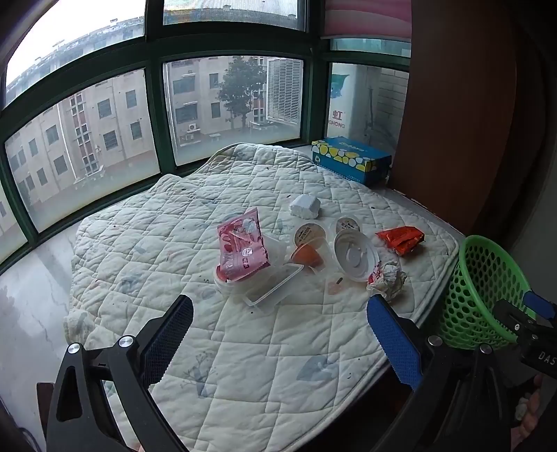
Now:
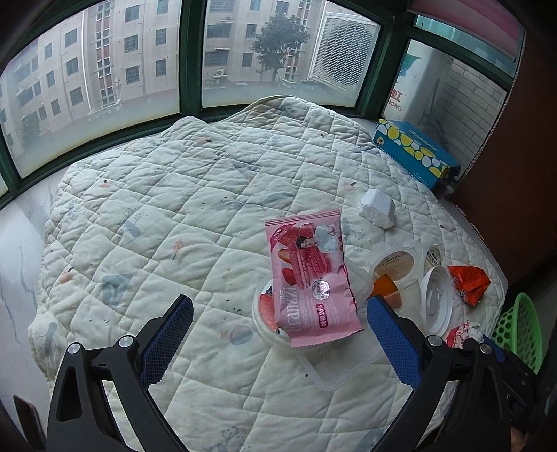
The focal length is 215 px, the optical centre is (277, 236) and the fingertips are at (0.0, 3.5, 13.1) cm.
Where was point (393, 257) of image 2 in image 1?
[306, 230]
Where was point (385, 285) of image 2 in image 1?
[306, 251]
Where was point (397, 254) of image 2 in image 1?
[307, 226]
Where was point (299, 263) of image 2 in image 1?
[235, 241]
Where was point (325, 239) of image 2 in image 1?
[248, 225]
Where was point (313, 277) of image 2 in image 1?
[243, 247]
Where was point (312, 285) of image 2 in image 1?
[242, 250]
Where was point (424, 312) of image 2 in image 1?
[338, 263]
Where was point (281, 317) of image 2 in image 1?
[223, 267]
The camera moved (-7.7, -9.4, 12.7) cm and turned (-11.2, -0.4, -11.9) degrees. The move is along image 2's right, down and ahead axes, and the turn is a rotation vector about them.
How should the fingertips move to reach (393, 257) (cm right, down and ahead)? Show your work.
Same point in image 1: (306, 230)
Lens distortion: too large to triangulate
Depth ≈ 22.2 cm
Right of the camera ≈ 13.5 cm
Down from the camera ≈ 2.5 cm
From the fingertips = (right, down, depth) - fingertips = (13.5, 2.5, 22.2) - (0.0, 3.5, 13.1) = (13.5, -1.0, 9.1) cm
If I closed now, would that point be between the fingertips? no
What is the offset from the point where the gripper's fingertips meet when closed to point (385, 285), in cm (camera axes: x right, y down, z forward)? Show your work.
Same point in image 1: (306, 251)
Lens distortion: too large to triangulate
Depth ≈ 22.2 cm
Right of the camera ≈ 12.5 cm
Down from the camera ≈ 5.7 cm
From the fingertips = (right, down, depth) - fingertips = (12.5, 5.7, 22.2) - (0.0, 3.5, 13.1) = (12.5, 2.2, 9.1) cm
If I closed now, would that point be between the fingertips? no
